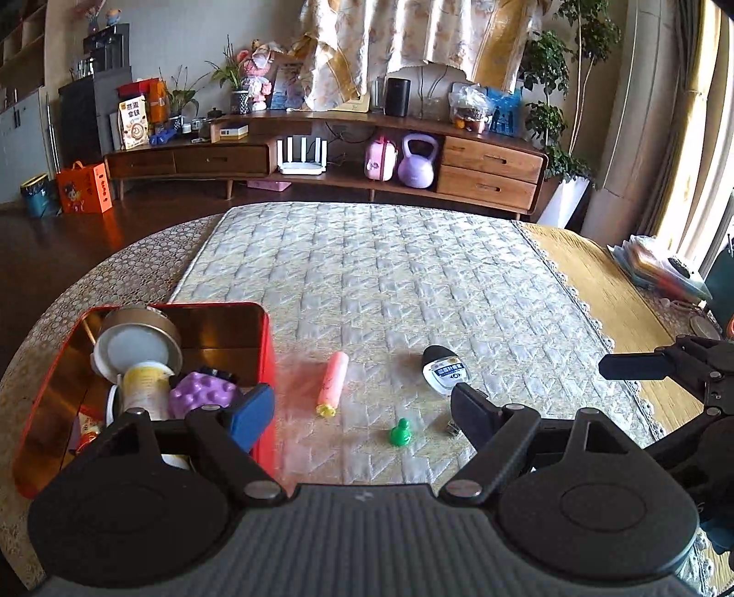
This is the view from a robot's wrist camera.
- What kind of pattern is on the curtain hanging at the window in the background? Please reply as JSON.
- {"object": "curtain", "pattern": "floral"}
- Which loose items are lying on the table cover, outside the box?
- There is a pink tube-shaped item, a small green pawn-like piece, a black-topped item with a label, and a small item partly hidden by the gripper.
- Which object has the greater depth, the green pawn @ <401, 433> or the mat @ <389, 275>?
- the mat
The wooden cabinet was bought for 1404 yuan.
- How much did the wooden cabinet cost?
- The wooden cabinet cost 1404 yuan.
- what is distance of the black cap @ <438, 353> to the camera
Measure in m.
- 0.30 meters
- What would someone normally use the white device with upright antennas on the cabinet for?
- Providing Wi-Fi internet
- Give me the depth of the wooden TV cabinet @ <486, 169>. Measure in m.
- 1.47 meters
